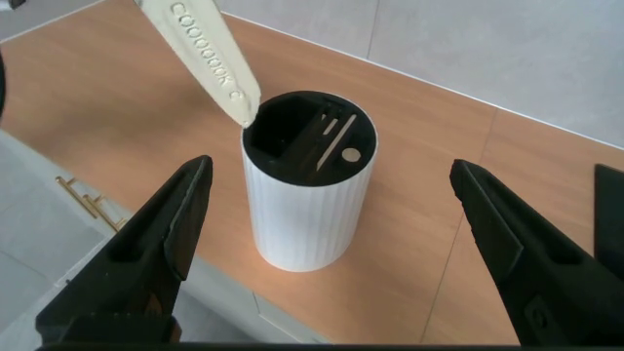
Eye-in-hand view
- camera to the surface at (304, 148) longer than camera to the surface at (376, 43)? Answer yes or no.
- No.
- camera to the surface at (80, 55) longer than camera to the surface at (214, 258)? Answer yes or no.
- Yes.
- camera to the surface at (381, 261) longer than camera to the surface at (574, 205)? Answer yes or no.
- No.
- For this image, determine the depth of the surface at (601, 231). Round it.
- Around 52 cm.
